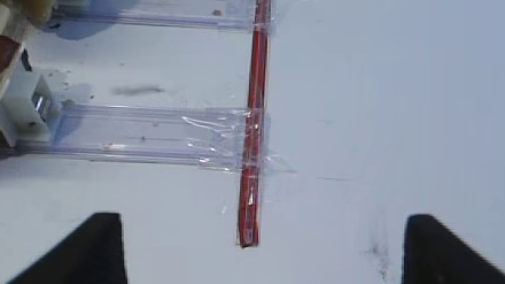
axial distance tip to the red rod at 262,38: 275 millimeters
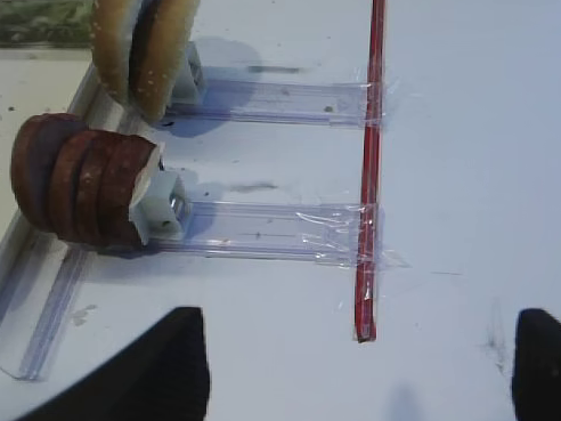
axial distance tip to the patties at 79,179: 170 millimeters
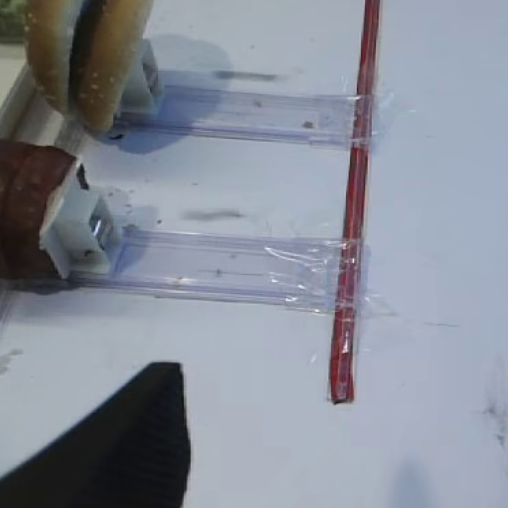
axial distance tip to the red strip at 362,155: 274 millimeters
